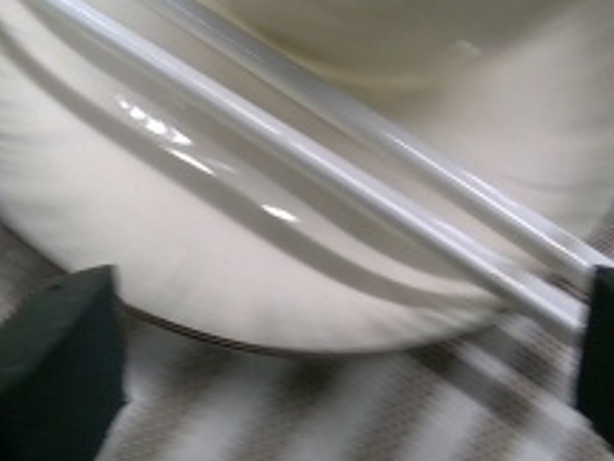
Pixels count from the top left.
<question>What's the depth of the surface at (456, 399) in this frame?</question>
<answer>6.1 in</answer>
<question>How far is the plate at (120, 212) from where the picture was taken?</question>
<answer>5.8 in</answer>
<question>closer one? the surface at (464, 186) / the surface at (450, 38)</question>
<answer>the surface at (450, 38)</answer>
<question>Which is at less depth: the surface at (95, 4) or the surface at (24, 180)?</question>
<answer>the surface at (24, 180)</answer>
